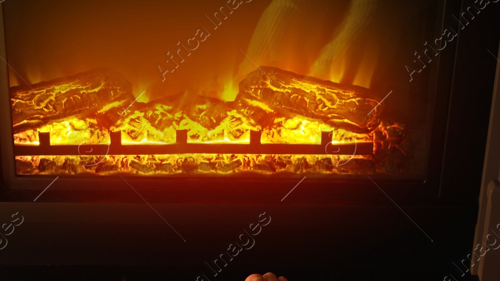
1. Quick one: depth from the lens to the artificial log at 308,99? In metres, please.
1.452 metres
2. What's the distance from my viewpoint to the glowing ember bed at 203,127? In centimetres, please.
146.6 centimetres
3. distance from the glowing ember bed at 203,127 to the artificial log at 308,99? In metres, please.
0.157 metres
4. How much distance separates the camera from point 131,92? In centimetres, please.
144.9 centimetres
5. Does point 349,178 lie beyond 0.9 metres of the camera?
yep
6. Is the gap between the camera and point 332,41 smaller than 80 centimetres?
nope
